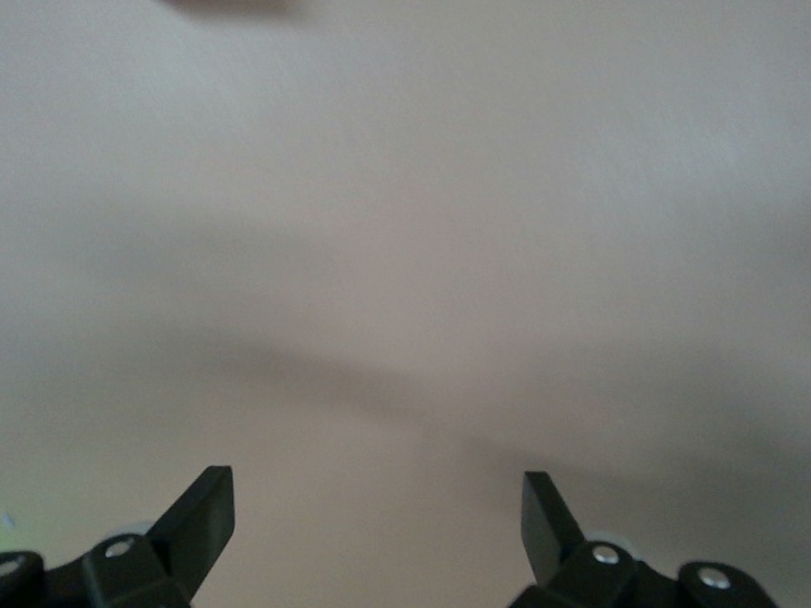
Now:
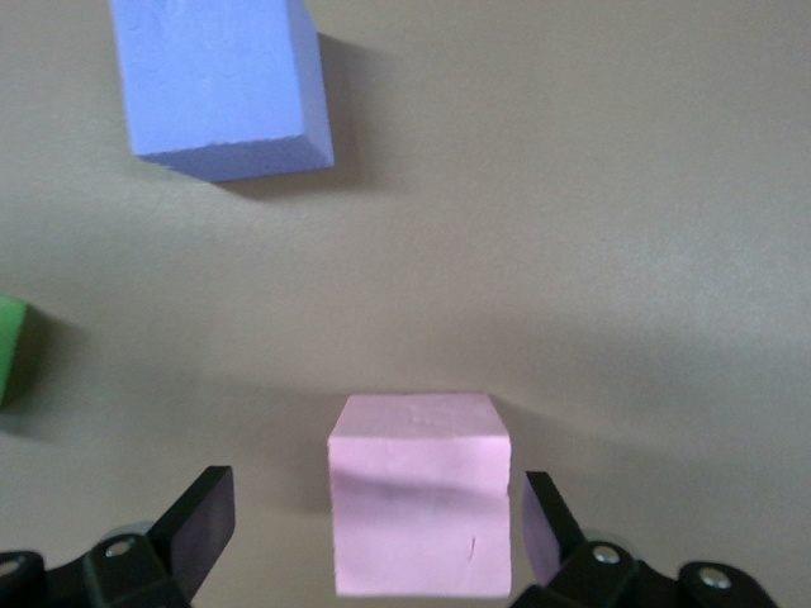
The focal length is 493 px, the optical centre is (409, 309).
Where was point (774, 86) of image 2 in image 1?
out of view
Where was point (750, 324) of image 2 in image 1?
out of view
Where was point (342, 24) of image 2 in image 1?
out of view
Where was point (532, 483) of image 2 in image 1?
on the gripper
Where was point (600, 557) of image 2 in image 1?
on the gripper
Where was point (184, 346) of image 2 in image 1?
out of view
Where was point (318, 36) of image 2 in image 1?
out of view
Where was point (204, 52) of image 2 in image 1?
out of view
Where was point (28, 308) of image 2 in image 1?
out of view
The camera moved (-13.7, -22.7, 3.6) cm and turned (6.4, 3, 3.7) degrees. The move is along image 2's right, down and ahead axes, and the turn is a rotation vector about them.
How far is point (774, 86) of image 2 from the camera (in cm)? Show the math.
Same point in image 1: out of view, so can't triangulate
Depth by eye ≈ 21.0 cm
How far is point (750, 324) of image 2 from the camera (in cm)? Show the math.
Same point in image 1: out of view, so can't triangulate
Depth by eye ≈ 21.9 cm
